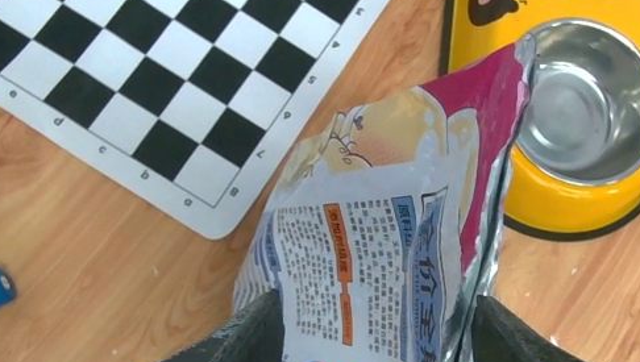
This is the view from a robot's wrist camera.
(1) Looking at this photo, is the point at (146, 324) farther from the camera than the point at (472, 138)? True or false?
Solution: true
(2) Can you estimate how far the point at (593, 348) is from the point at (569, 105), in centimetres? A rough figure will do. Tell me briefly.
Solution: Just about 21 cm.
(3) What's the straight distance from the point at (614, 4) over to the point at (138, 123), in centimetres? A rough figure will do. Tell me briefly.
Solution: About 39 cm apart.
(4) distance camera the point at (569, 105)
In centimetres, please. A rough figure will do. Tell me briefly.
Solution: 48 cm from the camera.
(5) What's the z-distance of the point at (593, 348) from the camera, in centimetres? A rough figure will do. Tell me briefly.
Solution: 44 cm.
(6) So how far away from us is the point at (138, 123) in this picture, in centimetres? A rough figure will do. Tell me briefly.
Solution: Close to 46 cm.
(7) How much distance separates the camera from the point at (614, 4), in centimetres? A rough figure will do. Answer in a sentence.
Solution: Its depth is about 46 cm.
